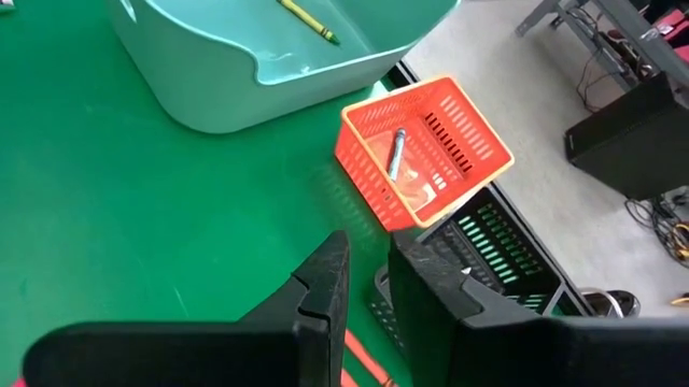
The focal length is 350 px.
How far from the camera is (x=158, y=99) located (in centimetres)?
26.6

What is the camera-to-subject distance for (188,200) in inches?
10.08

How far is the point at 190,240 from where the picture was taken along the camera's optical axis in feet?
0.802

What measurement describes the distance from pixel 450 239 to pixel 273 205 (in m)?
0.171

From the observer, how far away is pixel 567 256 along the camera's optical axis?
1.731 meters

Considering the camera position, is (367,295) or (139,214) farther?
(367,295)

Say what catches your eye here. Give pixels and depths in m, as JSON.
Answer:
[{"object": "orange basket", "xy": [425, 145], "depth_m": 0.378}, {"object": "orange-red crayon", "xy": [365, 358], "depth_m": 0.253}]

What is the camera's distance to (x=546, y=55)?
8.570 ft

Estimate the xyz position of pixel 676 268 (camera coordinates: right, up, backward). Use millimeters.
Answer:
(1994, -470, -2069)

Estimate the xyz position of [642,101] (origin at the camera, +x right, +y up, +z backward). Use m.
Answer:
(1.552, 0.457, -1.793)

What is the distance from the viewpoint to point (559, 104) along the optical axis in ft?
7.725

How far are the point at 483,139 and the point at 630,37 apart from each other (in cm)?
249.1

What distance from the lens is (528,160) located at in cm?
194.0

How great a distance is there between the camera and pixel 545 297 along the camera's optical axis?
0.294 m

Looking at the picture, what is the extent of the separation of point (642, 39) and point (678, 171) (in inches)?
31.19

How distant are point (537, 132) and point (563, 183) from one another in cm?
34.1

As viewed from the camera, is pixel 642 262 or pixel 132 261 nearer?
pixel 132 261

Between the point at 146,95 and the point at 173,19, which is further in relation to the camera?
the point at 146,95
